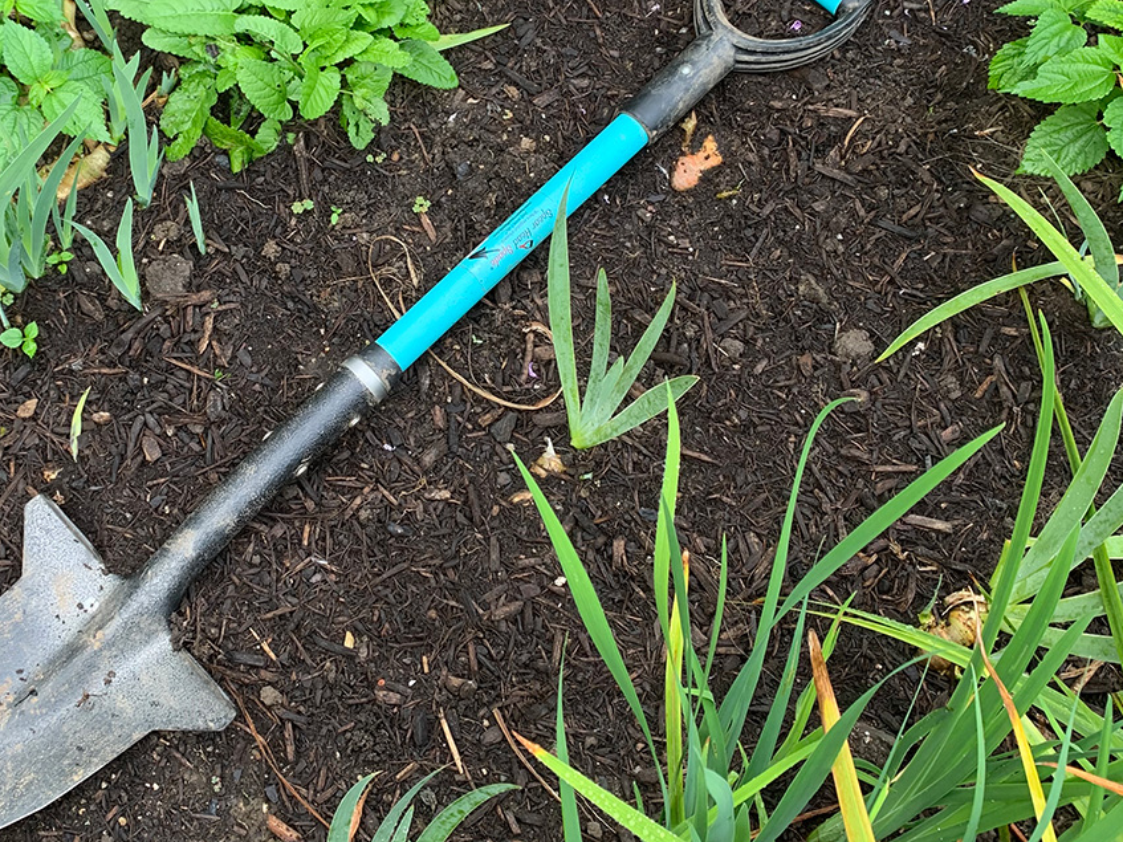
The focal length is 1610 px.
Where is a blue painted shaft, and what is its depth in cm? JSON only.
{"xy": [512, 241], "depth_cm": 129.4}
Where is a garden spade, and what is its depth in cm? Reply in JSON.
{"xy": [116, 629], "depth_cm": 122.7}
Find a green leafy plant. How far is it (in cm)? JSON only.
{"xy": [289, 13], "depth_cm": 133.4}
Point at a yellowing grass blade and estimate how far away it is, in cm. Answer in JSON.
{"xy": [861, 832], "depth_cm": 93.8}
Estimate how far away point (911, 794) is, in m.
1.019
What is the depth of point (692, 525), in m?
1.276
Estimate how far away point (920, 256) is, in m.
1.338
